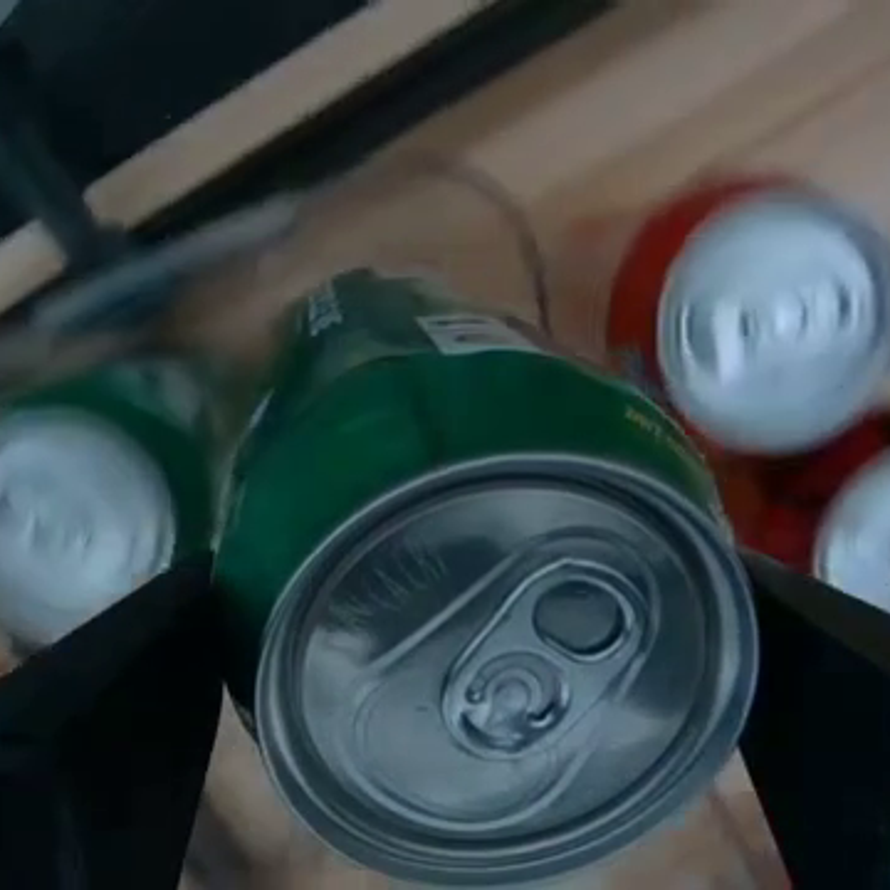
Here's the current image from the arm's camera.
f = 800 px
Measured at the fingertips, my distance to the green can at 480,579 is 1.1 inches.
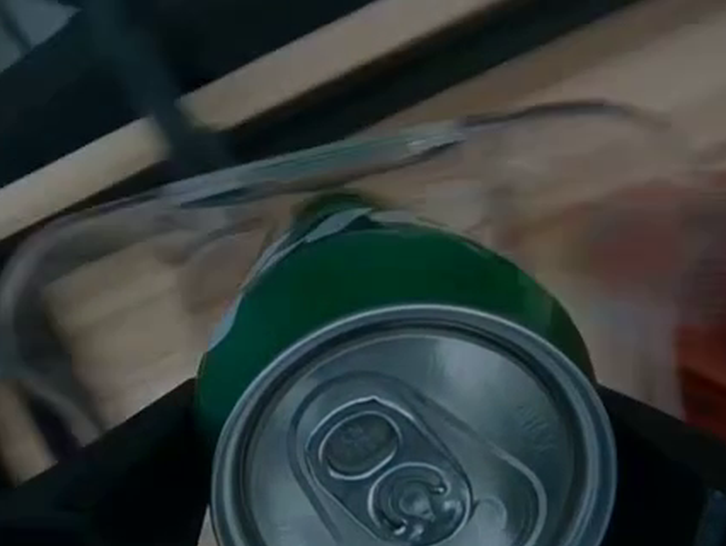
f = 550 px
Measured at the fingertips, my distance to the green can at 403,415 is 1.4 inches.
